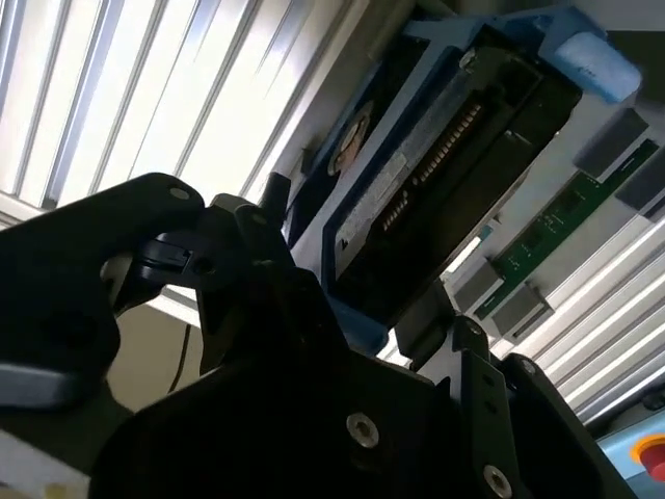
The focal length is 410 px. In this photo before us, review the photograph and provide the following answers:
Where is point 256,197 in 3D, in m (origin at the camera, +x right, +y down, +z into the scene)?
(-0.045, -0.031, 0.244)

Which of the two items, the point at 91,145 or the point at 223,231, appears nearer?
the point at 223,231

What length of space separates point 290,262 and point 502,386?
0.191 ft

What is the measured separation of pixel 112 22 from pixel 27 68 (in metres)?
0.053

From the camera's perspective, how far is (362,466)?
0.060 m

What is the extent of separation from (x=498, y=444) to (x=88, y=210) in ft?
0.300

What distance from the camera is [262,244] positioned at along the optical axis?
0.340ft

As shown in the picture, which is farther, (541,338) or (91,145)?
(541,338)

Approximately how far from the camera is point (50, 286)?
6.5 cm

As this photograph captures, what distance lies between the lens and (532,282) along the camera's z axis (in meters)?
0.271

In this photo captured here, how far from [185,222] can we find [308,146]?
0.466ft

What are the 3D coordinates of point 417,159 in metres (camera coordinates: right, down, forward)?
(0.020, -0.021, 0.095)

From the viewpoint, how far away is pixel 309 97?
0.216 meters

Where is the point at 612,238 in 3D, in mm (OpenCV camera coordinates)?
(183, -7, 266)

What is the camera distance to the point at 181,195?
0.101m

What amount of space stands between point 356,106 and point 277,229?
10.1 cm

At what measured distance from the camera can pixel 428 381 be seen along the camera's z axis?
9.4 cm

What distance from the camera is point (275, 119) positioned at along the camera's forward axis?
0.222m

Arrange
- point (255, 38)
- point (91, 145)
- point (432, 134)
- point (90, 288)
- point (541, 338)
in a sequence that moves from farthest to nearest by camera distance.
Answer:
point (541, 338), point (91, 145), point (255, 38), point (432, 134), point (90, 288)

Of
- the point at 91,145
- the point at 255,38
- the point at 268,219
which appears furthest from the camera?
the point at 91,145

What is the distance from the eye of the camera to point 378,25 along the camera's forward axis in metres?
0.199

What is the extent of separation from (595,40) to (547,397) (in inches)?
3.13

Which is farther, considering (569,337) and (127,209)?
(569,337)
